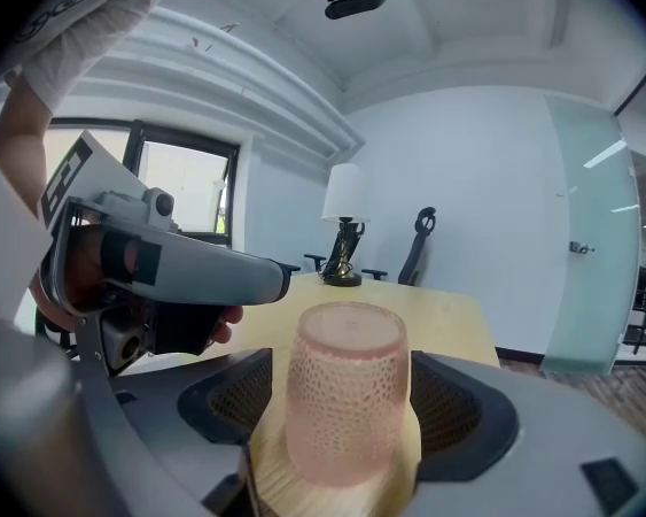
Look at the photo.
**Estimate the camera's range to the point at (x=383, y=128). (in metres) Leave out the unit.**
1.523

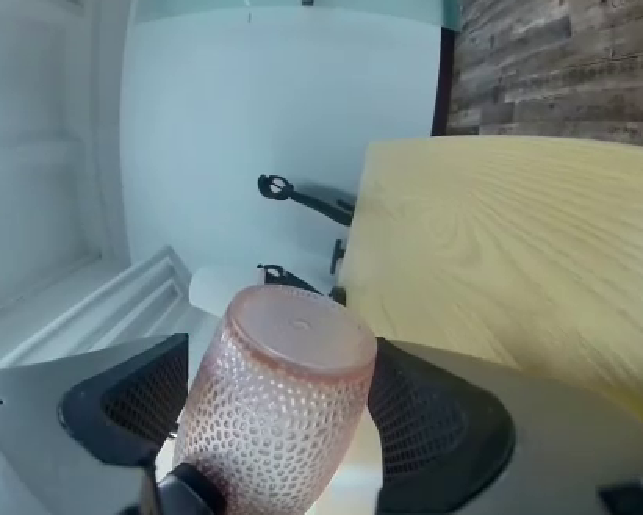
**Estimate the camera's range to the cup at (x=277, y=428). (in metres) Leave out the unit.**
0.066

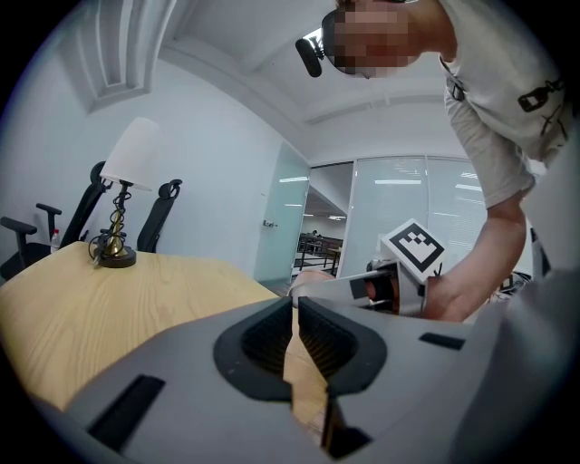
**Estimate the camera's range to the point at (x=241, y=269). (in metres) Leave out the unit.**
1.737

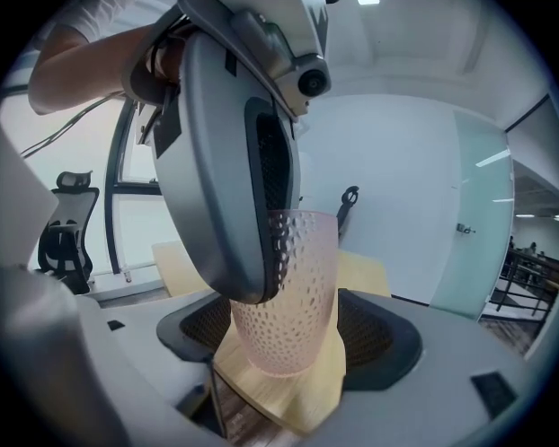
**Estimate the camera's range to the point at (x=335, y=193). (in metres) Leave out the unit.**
1.507

